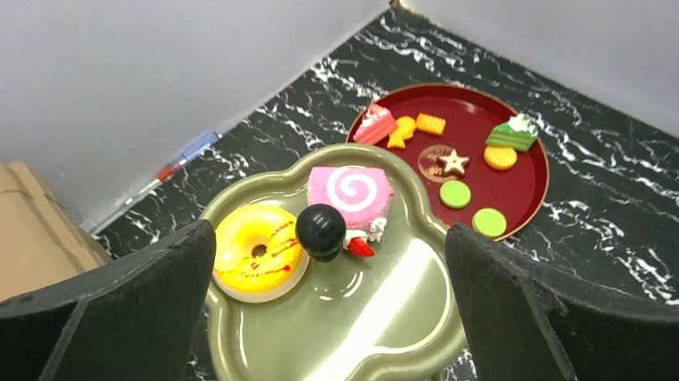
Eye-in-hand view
Starting at the gripper's fingertips, how far do you go along each camera axis (x forward, y left, z up) to get to the yellow doughnut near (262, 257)? Answer in inches as x, y, z. 4.0, 1.8, -1.2
